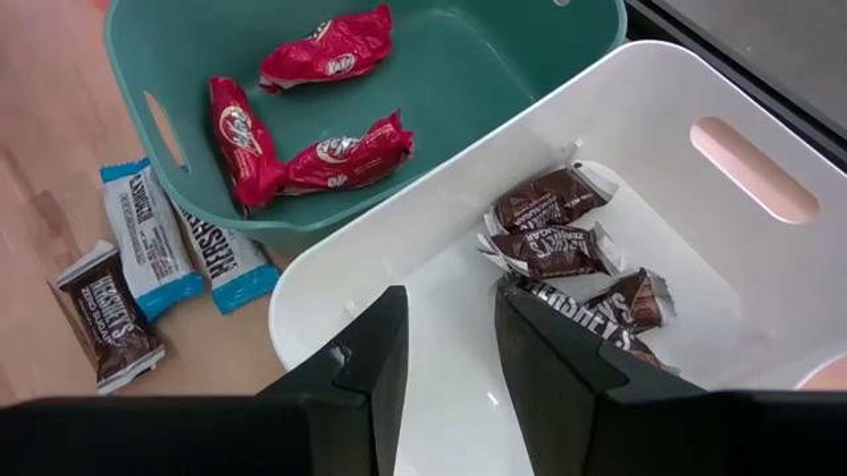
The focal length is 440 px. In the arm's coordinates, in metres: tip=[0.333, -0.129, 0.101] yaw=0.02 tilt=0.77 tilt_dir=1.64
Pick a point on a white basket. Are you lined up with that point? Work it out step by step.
White basket: at (437, 238)
Spot straight below the gripper: (454, 362)
Gap right in the picture ~ -0.007 m
Gap up in the picture ~ 0.056 m
Picture right, in the arm's axes = (cos(yaw), sin(yaw)) = (cos(0.02), sin(0.02)) = (1.000, 0.020)
Picture up, in the arm's axes = (-sin(yaw), cos(yaw)) = (-0.020, 1.000)
Move = gap right * picture right + gap up * picture up = -0.007 * (1.000, 0.020) + 0.056 * (-0.020, 1.000) = (-0.008, 0.056) m
Target = tip + move = (0.333, -0.129) + (-0.008, 0.056) = (0.325, -0.073) m
Distance to move = sqrt((-0.008)**2 + 0.056**2) = 0.057 m
Lined up (within 0.02 m)? 0.057 >= 0.02, so no
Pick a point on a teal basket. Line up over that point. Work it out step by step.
Teal basket: at (581, 39)
Spot straight below the gripper: (454, 362)
Gap right in the picture ~ 0.064 m
Gap up in the picture ~ 0.144 m
Picture right, in the arm's axes = (cos(yaw), sin(yaw)) = (cos(0.02), sin(0.02)) = (1.000, 0.020)
Picture up, in the arm's axes = (-sin(yaw), cos(yaw)) = (-0.020, 1.000)
Move = gap right * picture right + gap up * picture up = 0.064 * (1.000, 0.020) + 0.144 * (-0.020, 1.000) = (0.061, 0.145) m
Target = tip + move = (0.333, -0.129) + (0.061, 0.145) = (0.394, 0.016) m
Distance to move = sqrt(0.061**2 + 0.145**2) = 0.157 m
Lined up already (within 0.02 m)? 0.157 >= 0.02, so no
